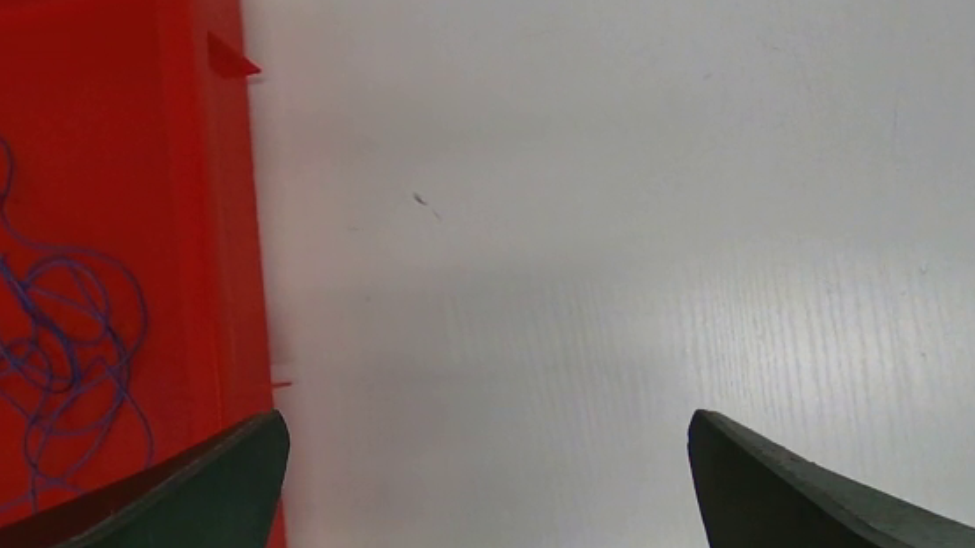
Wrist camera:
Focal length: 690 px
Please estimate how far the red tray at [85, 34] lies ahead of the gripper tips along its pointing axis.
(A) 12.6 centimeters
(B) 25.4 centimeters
B
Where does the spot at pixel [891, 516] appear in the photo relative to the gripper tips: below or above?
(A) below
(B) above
A
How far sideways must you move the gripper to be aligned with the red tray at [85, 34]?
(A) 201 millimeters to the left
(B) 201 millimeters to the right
A
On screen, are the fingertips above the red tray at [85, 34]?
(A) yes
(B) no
B
